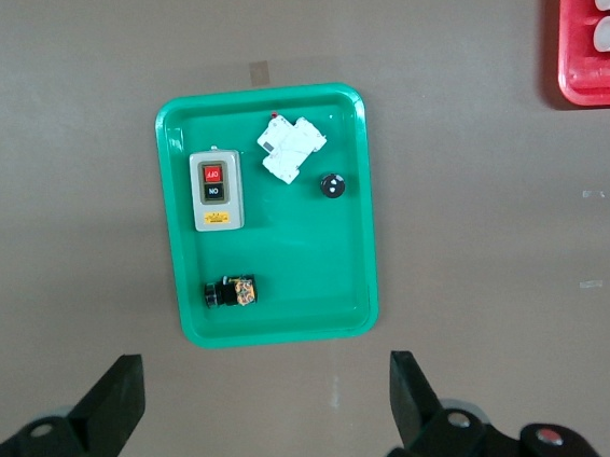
> If the gripper were to line up with the green tray located at (x=305, y=241), would it shift left or right?
Right.
> What's the along-axis gap between the gripper tips and the green tray located at (x=305, y=241)?
40 cm.
